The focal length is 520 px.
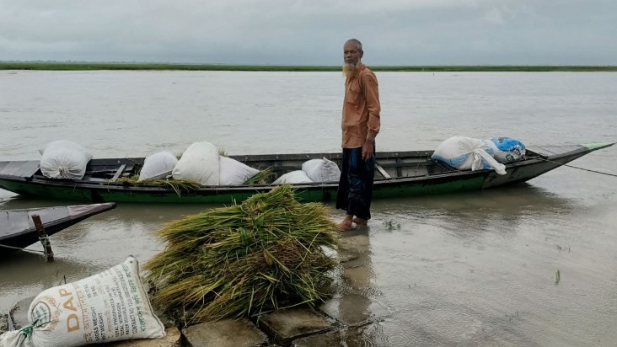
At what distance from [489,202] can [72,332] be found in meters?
6.17

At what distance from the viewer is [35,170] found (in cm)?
768

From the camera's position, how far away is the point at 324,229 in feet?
14.3

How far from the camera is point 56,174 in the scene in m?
7.39

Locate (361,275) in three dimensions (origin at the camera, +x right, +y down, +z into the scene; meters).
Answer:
(0.48, 0.93, 4.69)

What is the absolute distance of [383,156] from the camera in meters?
8.98

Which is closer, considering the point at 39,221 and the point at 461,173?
the point at 39,221

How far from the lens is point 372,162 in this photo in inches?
220

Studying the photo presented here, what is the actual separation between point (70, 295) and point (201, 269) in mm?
983

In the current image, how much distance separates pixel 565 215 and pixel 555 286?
2.93 metres

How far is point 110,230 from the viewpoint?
21.3ft

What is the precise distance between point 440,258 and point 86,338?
3.41 meters

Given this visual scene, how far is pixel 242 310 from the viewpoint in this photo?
371 cm

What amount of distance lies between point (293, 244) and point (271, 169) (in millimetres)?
4595

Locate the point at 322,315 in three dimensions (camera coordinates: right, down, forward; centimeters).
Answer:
(10, 105, 381)

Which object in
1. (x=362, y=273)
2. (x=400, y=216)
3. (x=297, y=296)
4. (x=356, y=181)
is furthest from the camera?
(x=400, y=216)

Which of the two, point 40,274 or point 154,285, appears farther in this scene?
point 40,274

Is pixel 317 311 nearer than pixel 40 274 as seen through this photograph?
Yes

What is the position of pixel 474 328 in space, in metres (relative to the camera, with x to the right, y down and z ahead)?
(1.21, 1.14, 3.77)

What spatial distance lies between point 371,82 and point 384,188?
8.68ft

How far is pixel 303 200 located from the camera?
7303 mm

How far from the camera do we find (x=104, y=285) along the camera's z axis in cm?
332

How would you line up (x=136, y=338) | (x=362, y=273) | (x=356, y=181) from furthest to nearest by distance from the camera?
(x=356, y=181) > (x=362, y=273) > (x=136, y=338)
